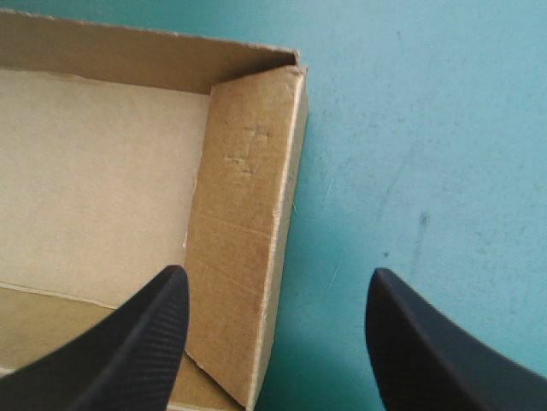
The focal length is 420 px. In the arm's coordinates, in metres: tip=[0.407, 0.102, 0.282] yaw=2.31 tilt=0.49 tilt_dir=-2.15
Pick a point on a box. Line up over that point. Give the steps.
Box: pixel (150, 145)
Spot straight below the gripper: (306, 258)
Error right in the picture ≈ -0.122 m
Error up in the picture ≈ 0.084 m
Picture right, in the arm's axes = (cos(yaw), sin(yaw)) = (cos(2.31), sin(2.31)) = (-0.674, 0.739)
Picture up, in the arm's axes = (-sin(yaw), cos(yaw)) = (-0.739, -0.674)
Move = error right × picture right + error up × picture up = -0.122 × (-0.674, 0.739) + 0.084 × (-0.739, -0.674) = (0.020, -0.147) m
Goal = tip + move = (0.407, 0.102) + (0.020, -0.147) = (0.427, -0.045) m
Length of the move = √(0.020² + (-0.147)²) = 0.148 m
Lined up before the move (within 0.02 m)? 0.148 ≥ 0.02, so no
